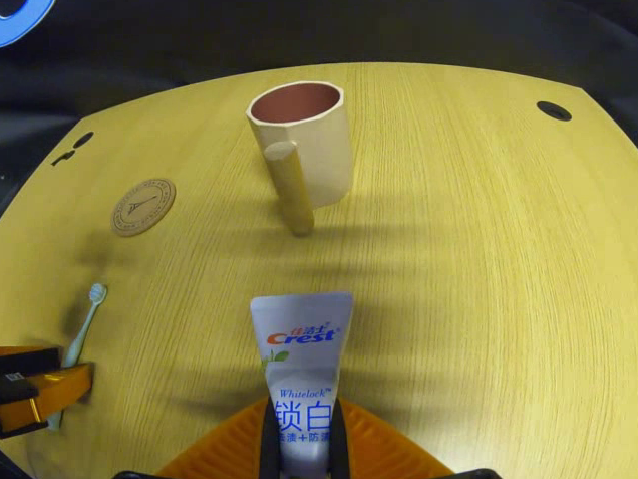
Q: What's the camera depth reading for the spot at pixel (x=29, y=182)? In m, please. Roughly is fine.
A: 0.50 meters.
Q: Quick one: depth of the spot at pixel (x=338, y=429)? In m, please. Roughly is fine.
A: 0.11 meters.
Q: what's the real distance the spot at pixel (x=327, y=455) to the spot at pixel (x=551, y=343)
In m, please. Roughly is fine.
A: 0.19 meters.
Q: In this image, which is closer: the spot at pixel (x=120, y=61) or the spot at pixel (x=208, y=164)?
A: The spot at pixel (x=208, y=164).
Q: Report the depth value at the spot at pixel (x=327, y=455). In m, please. Roughly is fine.
A: 0.10 meters.
Q: What's the distance from my viewpoint to the spot at pixel (x=533, y=219)? In m, please. Roughly is fine.
A: 0.25 meters.
Q: If I'm looking through this camera, how far away is the spot at pixel (x=551, y=343)? In m, please. Roughly is fine.
A: 0.18 meters.
